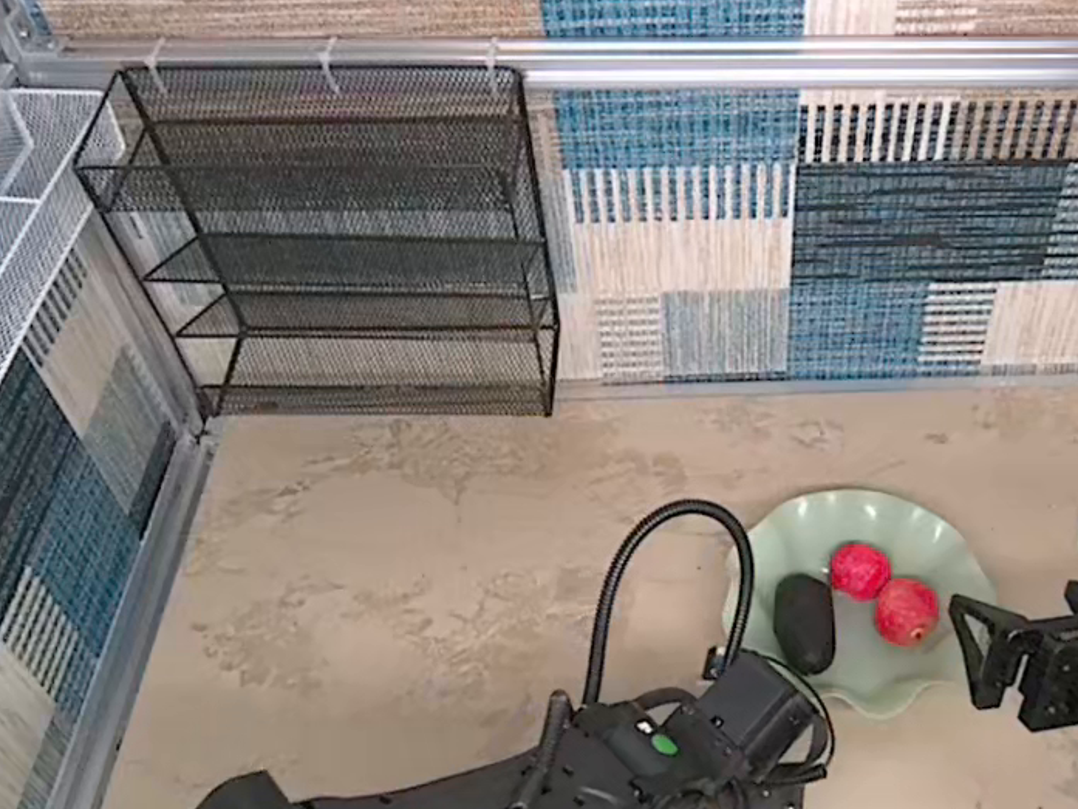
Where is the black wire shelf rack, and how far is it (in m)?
(308, 240), 1.124 m
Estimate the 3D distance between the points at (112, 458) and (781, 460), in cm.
64.6
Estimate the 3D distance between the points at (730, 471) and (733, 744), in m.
0.518
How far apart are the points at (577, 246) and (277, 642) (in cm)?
46.4
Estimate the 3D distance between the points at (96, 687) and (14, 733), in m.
0.120
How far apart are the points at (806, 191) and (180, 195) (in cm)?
56.2
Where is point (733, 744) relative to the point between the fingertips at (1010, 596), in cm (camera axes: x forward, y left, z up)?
-12.6, 19.2, -7.6
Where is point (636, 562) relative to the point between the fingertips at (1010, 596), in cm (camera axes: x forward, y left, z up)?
-4.5, 25.4, 2.6
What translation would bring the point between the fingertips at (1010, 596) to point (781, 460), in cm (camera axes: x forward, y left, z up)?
37.1, 13.4, 10.7
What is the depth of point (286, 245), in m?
1.133
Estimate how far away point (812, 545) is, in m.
1.060
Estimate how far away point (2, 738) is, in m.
0.940
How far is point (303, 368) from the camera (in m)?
1.234
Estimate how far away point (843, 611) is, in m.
1.031
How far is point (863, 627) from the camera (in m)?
1.035
